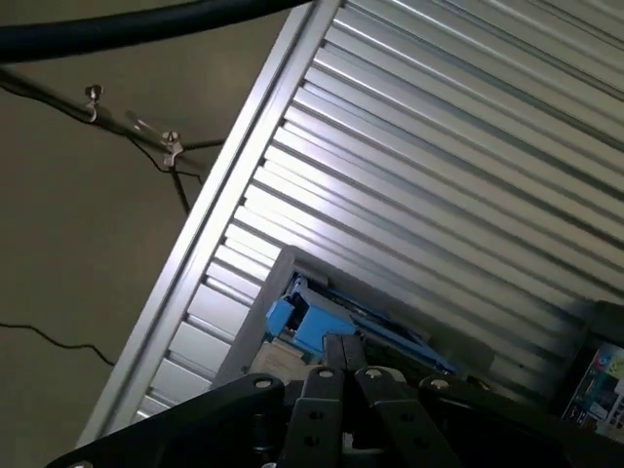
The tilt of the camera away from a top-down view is 1 deg.
